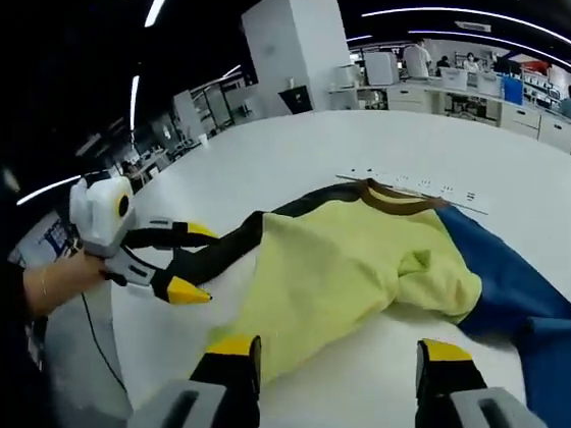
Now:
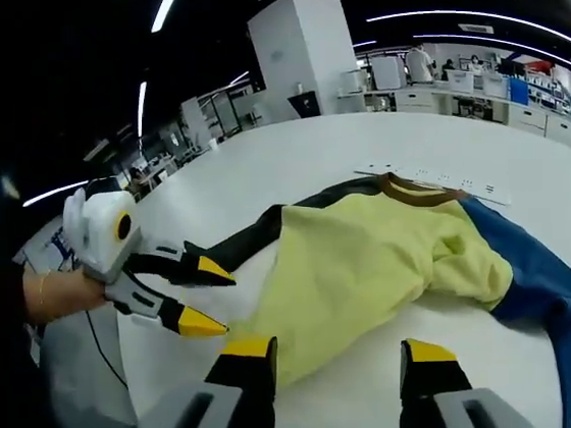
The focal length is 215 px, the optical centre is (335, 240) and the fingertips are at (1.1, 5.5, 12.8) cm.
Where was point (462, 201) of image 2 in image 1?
[439, 210]
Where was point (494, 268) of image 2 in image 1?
[460, 284]
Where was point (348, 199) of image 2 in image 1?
[327, 206]
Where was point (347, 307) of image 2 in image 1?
[319, 314]
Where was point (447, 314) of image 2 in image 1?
[413, 325]
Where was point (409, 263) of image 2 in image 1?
[377, 275]
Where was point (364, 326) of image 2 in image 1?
[332, 334]
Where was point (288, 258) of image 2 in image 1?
[267, 265]
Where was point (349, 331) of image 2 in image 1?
[320, 338]
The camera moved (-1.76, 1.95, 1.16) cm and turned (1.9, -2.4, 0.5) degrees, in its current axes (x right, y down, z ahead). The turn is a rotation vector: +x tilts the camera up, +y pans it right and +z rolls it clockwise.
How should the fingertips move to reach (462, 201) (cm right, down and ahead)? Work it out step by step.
Match in image 1: (439, 210)
Lens distortion: too large to triangulate
Depth ~ 25.5 cm
Right of the camera ~ 17.3 cm
Down from the camera ~ -5.4 cm
Offset = (right, down, depth) - fingertips = (17.3, -5.4, 25.5) - (1.1, 5.5, 12.8) = (16.2, -10.9, 12.7) cm
If I closed now, would that point be between the fingertips? no
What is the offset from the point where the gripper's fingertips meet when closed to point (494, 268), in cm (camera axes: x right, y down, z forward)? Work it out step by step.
Match in image 1: (460, 284)
Lens distortion: significant, but it mostly cancels in the depth
With the camera's turn undone = (460, 284) rotated by (-1.9, 2.4, -0.5) degrees = (474, 292)
Parallax in y = 292 - 268 = 24 px
Pixels from centre = 292 - 240 = 52 px
Depth = (focal length * move down - pixels from centre * move ahead) / parallax = (215 * 1.95 - 52 * 1.16) / 24 = (419.25 - 60.32) / 24 = 358.93 / 24 = 15.0 cm
Right of the camera ~ 13.8 cm
Down from the camera ~ 2.5 cm
Offset = (right, down, depth) - fingertips = (13.8, 2.5, 15.0) - (1.1, 5.5, 12.8) = (12.7, -3.0, 2.2) cm
If I closed now, would that point be between the fingertips? no
